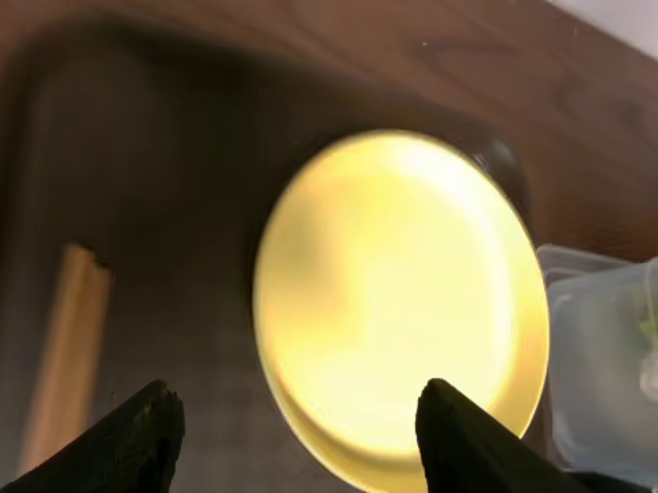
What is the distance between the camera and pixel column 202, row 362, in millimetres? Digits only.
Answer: 197
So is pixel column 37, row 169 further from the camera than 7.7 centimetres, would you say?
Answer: yes
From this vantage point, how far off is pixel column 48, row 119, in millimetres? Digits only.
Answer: 185
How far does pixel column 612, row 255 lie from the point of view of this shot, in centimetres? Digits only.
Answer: 35.5
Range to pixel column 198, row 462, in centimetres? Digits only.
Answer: 18.8
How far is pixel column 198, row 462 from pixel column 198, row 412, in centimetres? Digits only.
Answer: 2.1
